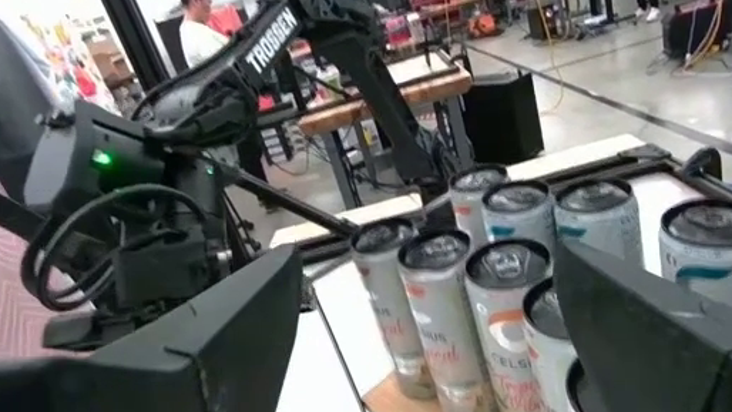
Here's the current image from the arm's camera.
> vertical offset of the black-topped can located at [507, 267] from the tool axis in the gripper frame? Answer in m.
0.089 m down.
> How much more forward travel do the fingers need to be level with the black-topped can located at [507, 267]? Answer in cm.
15.2 cm.
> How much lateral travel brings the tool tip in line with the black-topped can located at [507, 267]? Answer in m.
0.064 m right.
